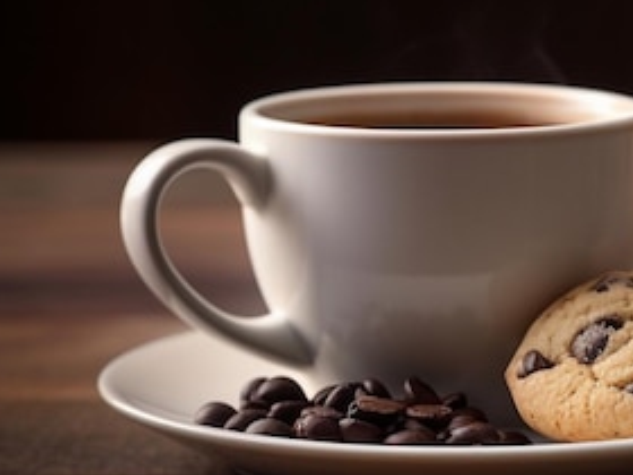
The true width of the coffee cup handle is 3 cm.
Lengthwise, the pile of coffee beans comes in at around 6 cm.
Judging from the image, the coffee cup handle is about 5 cm long.
